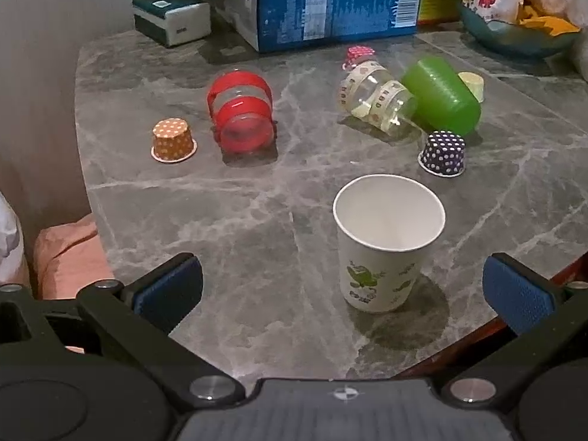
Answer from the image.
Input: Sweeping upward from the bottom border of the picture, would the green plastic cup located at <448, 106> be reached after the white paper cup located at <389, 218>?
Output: yes
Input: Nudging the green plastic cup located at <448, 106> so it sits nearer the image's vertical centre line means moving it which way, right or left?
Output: left
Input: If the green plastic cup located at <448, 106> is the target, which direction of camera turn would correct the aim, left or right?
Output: right
